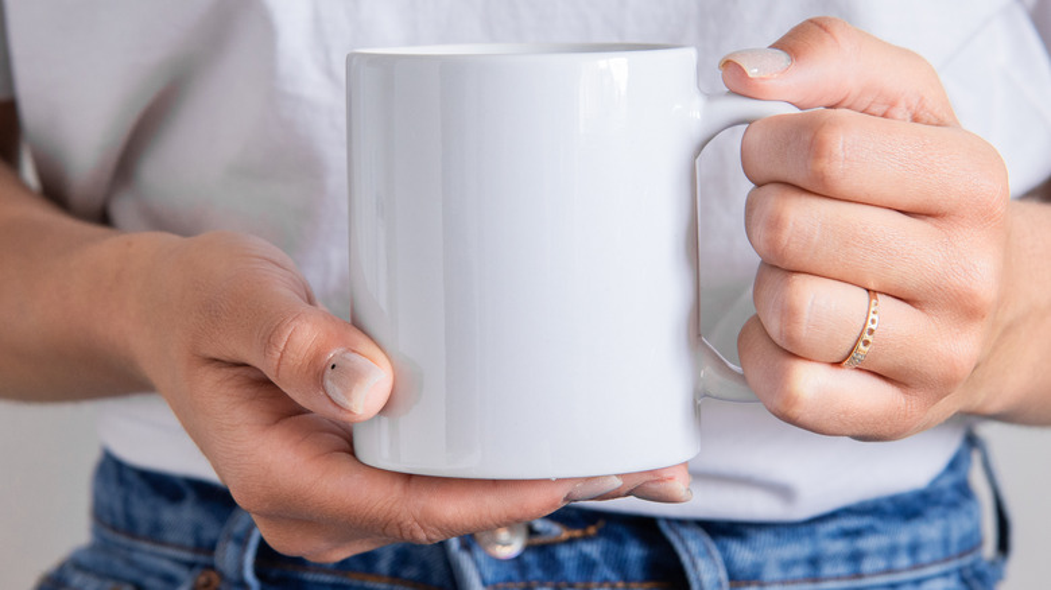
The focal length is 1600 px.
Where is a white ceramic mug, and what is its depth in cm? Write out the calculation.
Position in the image: (532, 255)
Edges: (516, 45), (545, 477)
Apparent size = √((545 − 516)² + (477 − 45)²) = 433 px
Real size ≈ 9.3 cm
Distance = focal length × real size / apparent size = 1600 × 9.3 / 433 = 34.4 cm
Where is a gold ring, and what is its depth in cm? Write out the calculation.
Position in the image: (865, 334)
Edges: (852, 368), (879, 297)
Apparent size = √((879 − 852)² + (368 − 297)²) = 76 px
Real size ≈ 1.7 cm
Distance = focal length × real size / apparent size = 1600 × 1.7 / 76 = 35.8 cm
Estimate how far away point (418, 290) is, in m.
0.34
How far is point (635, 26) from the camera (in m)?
0.45
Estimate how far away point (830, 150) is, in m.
0.34
